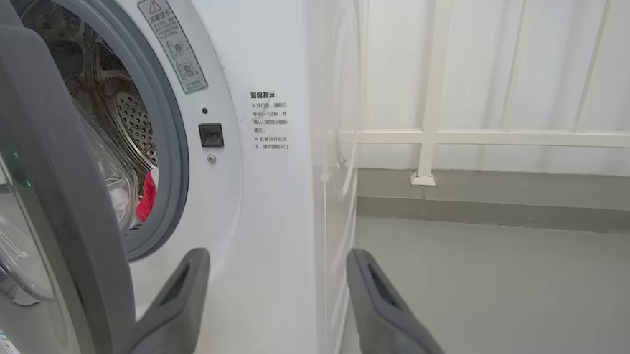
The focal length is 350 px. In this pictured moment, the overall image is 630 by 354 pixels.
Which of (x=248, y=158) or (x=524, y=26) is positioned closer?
(x=248, y=158)

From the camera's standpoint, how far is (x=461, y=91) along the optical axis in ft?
4.244

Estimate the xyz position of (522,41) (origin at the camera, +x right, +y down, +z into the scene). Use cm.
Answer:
(61.0, -39.7, 118.4)

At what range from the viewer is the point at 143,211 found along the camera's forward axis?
0.465 m

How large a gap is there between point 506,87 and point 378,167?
0.475 meters

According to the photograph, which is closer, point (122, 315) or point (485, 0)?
point (122, 315)

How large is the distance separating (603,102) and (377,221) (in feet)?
2.462

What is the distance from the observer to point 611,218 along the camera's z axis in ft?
3.553

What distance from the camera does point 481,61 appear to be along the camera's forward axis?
125.4 cm

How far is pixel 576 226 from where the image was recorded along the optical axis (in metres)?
1.108

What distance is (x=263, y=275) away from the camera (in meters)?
0.357

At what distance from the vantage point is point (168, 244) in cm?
39.5

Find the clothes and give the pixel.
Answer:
[148, 195]

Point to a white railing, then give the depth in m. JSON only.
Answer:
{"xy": [436, 58], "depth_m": 1.164}

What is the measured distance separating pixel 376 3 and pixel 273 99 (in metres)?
1.094

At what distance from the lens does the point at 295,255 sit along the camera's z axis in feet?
1.118

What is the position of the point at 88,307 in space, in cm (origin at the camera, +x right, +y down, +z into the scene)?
(-12.8, 7.3, 17.5)

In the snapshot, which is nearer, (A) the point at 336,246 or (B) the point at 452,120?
(A) the point at 336,246

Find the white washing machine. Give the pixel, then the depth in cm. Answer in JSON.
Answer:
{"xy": [273, 231], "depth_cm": 33.6}
